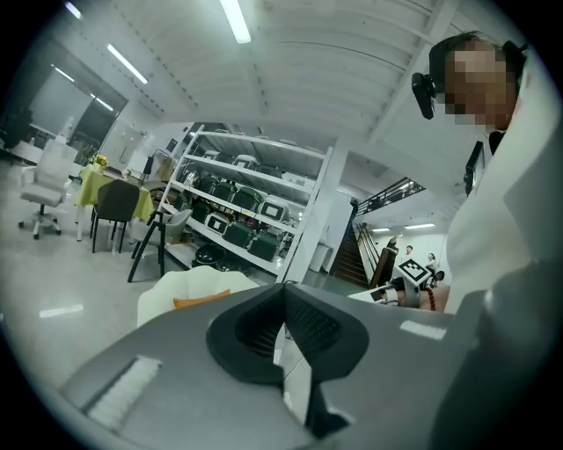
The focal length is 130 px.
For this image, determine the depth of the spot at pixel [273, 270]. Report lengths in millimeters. 1219
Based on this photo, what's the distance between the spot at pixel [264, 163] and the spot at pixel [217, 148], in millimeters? 1196
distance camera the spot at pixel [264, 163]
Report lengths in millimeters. 1508
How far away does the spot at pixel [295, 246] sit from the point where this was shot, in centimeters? 121.0
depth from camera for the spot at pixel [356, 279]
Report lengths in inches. 135.6
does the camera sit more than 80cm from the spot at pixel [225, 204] Yes
